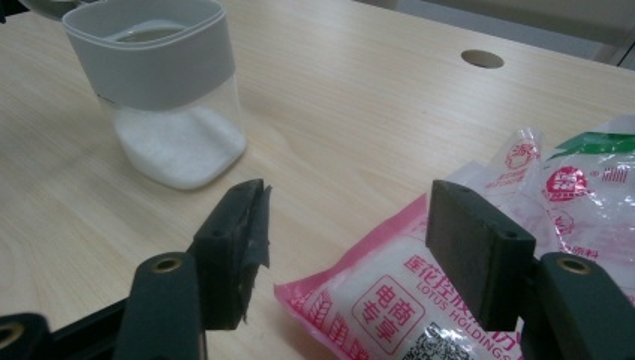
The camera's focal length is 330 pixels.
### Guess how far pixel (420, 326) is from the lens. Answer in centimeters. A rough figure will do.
about 13 centimeters

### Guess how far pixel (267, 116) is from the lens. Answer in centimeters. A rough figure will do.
about 30 centimeters

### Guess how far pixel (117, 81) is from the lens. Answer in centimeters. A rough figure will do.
about 17 centimeters

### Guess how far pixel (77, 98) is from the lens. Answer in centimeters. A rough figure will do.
about 31 centimeters

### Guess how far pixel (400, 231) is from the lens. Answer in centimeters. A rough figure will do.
about 17 centimeters

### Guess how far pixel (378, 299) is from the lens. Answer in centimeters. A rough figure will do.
about 14 centimeters

